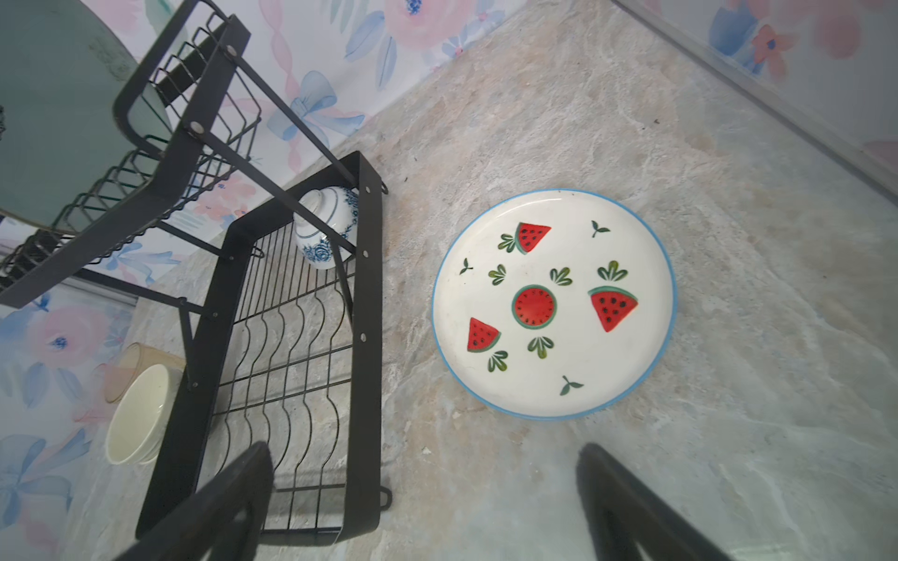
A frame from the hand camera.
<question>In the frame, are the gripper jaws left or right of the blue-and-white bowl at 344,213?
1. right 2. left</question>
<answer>1. right</answer>
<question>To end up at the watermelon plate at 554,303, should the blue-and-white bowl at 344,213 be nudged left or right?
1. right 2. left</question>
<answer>1. right</answer>
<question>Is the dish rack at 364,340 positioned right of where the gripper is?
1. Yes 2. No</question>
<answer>2. No</answer>
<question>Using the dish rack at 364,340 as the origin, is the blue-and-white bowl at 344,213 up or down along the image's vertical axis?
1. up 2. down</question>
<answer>1. up</answer>
